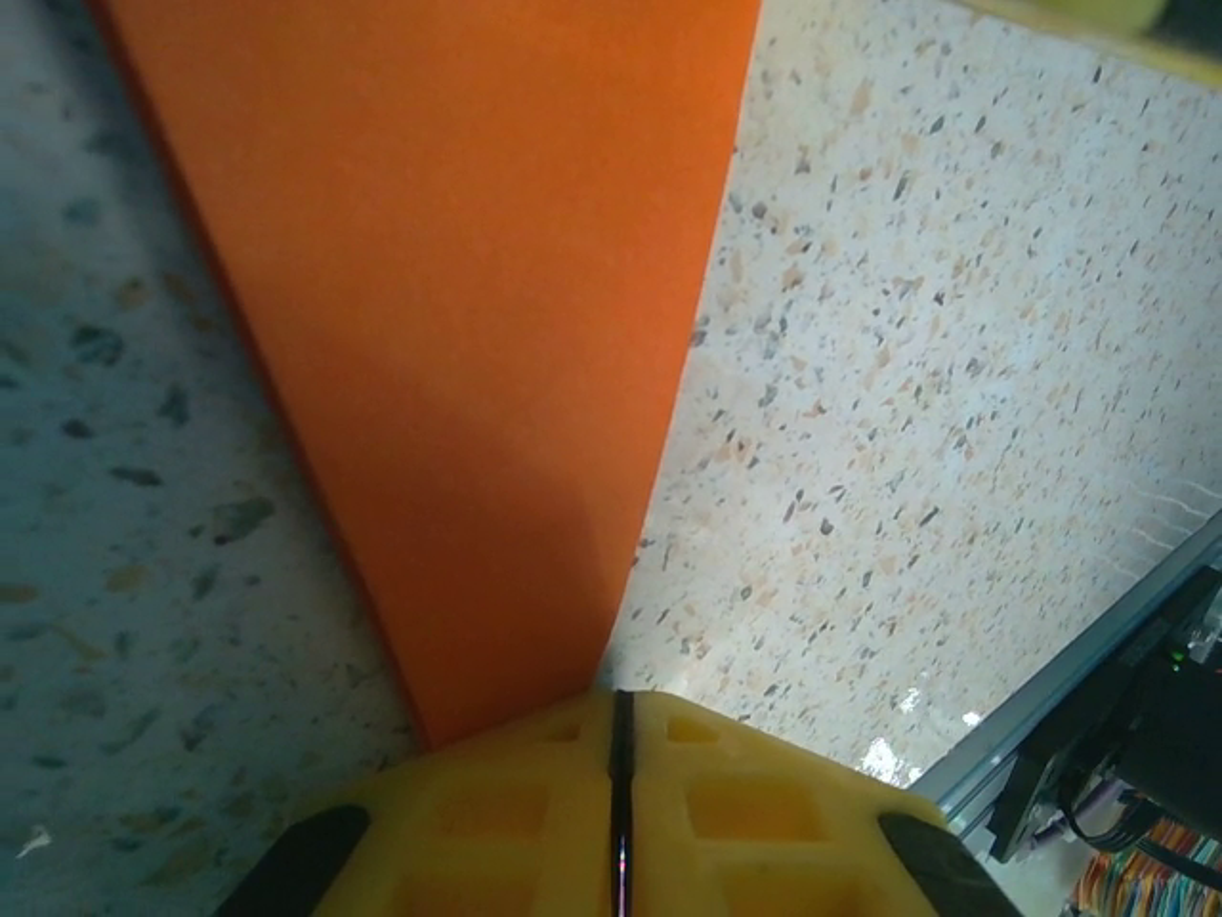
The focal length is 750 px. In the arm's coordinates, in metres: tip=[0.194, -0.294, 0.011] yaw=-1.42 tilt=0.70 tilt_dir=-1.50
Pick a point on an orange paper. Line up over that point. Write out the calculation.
Orange paper: at (480, 325)
Where the gripper would land: (607, 717)
Offset right in the picture ~ -0.013 m
Offset up in the picture ~ 0.057 m
Picture right, in the arm's axes = (cos(yaw), sin(yaw)) = (cos(-1.42), sin(-1.42)) = (0.150, -0.989)
Picture up, in the arm's axes = (-sin(yaw), cos(yaw)) = (0.989, 0.150)
Move = offset right * picture right + offset up * picture up = -0.013 * (0.150, -0.989) + 0.057 * (0.989, 0.150) = (0.054, 0.021) m
Goal = tip + move = (0.194, -0.294) + (0.054, 0.021) = (0.248, -0.273) m
Length of the move = sqrt(0.054**2 + 0.021**2) = 0.058 m
Lined up before the move (within 0.02 m)? 0.058 >= 0.02, so no
